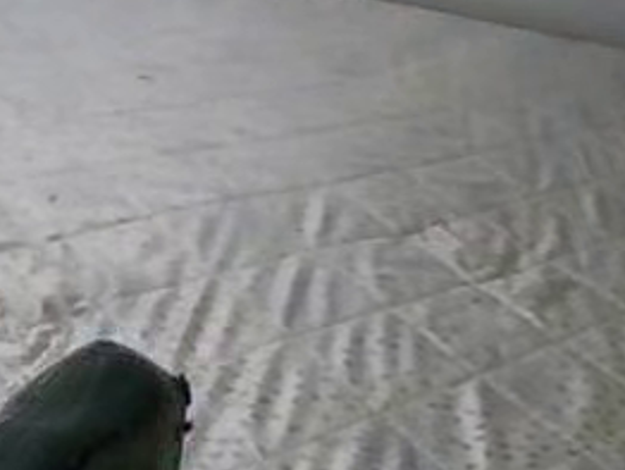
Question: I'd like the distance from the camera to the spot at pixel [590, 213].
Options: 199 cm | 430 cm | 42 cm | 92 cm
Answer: 92 cm

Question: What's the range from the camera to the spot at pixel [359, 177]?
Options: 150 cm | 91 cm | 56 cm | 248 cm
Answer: 91 cm

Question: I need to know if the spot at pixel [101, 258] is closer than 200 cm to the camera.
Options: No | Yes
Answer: Yes

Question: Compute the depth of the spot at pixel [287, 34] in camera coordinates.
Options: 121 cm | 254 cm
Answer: 121 cm

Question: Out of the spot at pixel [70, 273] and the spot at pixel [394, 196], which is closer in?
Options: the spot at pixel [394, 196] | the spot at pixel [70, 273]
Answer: the spot at pixel [70, 273]

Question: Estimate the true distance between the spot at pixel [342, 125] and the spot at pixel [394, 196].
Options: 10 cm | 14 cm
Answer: 14 cm

